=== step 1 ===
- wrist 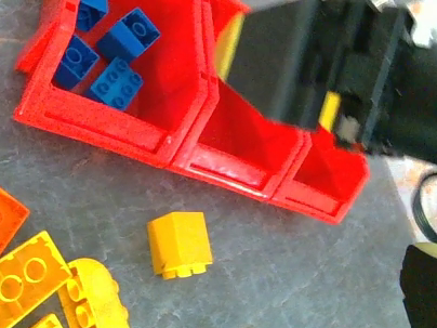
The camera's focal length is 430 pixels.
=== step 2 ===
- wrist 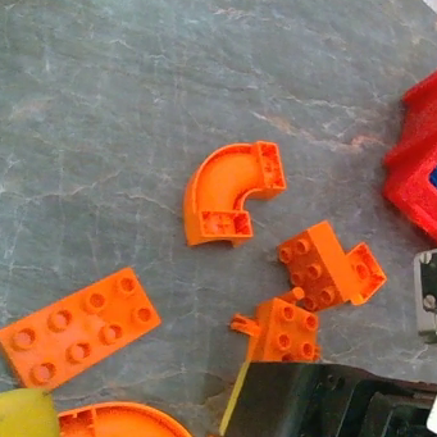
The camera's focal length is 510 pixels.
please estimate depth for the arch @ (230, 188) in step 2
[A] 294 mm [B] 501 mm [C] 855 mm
A
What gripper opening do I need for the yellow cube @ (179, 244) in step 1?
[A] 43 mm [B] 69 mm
A
